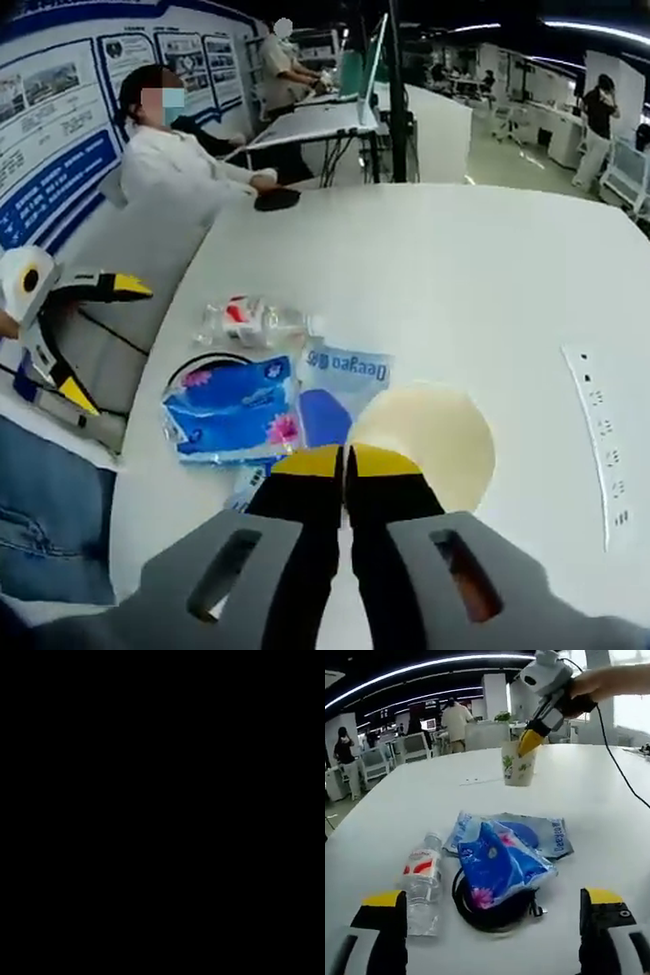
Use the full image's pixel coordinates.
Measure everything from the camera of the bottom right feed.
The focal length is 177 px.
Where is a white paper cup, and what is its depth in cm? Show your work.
Pixel: (519, 768)
Edge pixels: (502, 763), (534, 763)
Size in pixels = 534 - 502 = 32 px
Real size ≈ 5.6 cm
Depth = focal length * real size / size in pixels = 177 * 5.6 / 32 = 31.0 cm
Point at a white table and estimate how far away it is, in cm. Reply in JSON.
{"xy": [388, 825], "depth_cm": 40.8}
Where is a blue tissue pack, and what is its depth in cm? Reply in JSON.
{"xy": [500, 863], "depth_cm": 22.4}
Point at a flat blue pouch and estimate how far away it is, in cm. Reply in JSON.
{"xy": [546, 835], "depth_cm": 30.3}
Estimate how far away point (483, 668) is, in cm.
412.2
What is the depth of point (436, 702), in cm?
288.8
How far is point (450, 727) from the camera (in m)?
2.593
